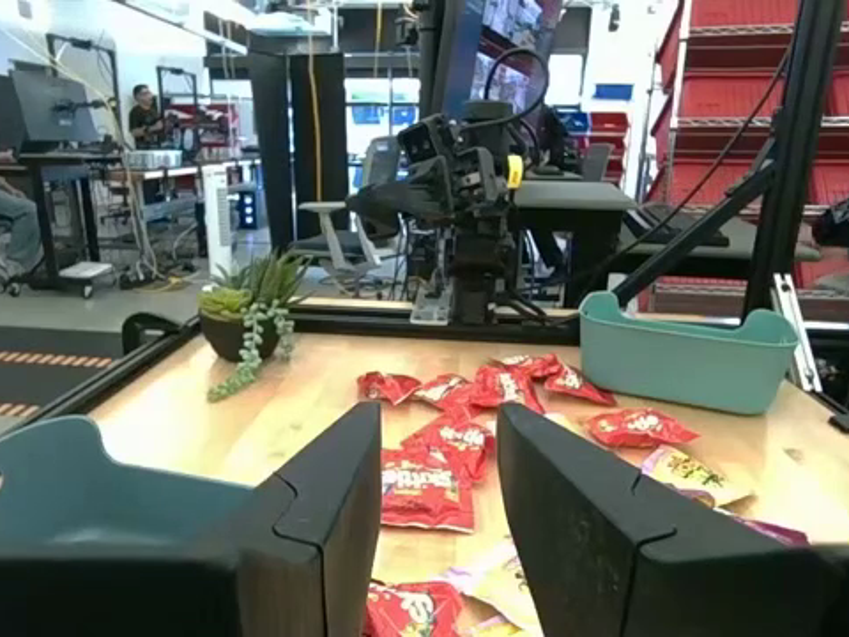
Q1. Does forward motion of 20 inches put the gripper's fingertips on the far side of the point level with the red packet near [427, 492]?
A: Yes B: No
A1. A

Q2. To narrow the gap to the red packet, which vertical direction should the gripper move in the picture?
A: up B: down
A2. B

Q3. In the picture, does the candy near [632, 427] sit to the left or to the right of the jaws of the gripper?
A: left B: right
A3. B

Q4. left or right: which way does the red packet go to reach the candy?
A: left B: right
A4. B

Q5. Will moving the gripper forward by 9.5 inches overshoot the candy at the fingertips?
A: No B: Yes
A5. A

